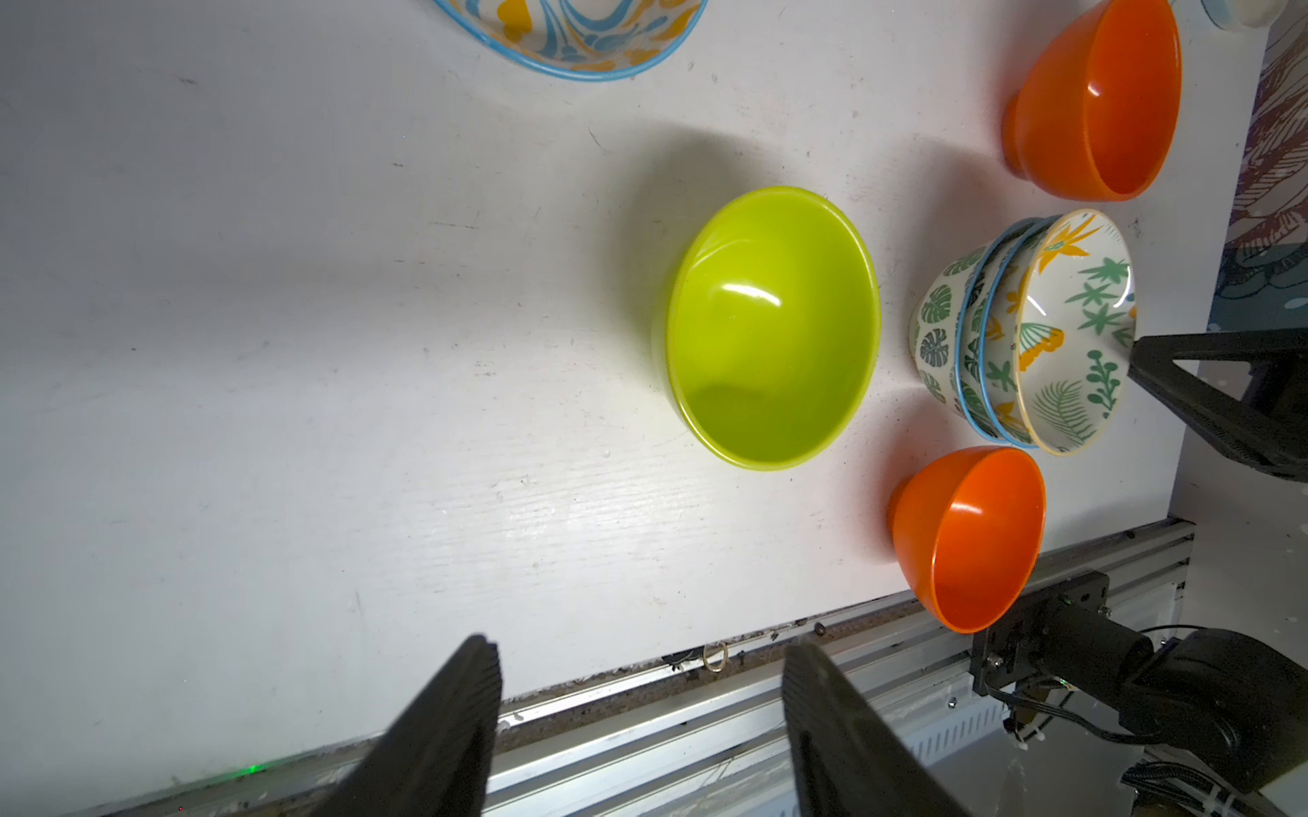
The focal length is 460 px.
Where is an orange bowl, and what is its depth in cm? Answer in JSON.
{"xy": [978, 506], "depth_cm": 31.7}
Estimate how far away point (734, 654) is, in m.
0.29
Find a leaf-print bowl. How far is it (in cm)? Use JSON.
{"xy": [593, 41], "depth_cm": 18.7}
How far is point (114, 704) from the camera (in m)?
0.17
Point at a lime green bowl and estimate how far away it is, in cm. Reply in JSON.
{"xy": [774, 304], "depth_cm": 23.5}
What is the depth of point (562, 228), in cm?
20.7
